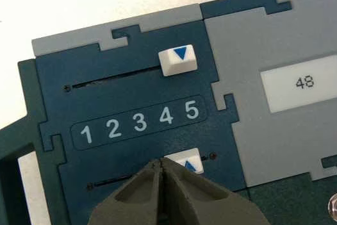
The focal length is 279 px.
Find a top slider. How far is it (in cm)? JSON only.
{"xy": [178, 61], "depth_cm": 14.4}
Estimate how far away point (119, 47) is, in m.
0.158
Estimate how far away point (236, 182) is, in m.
0.154
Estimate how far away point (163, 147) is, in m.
0.154
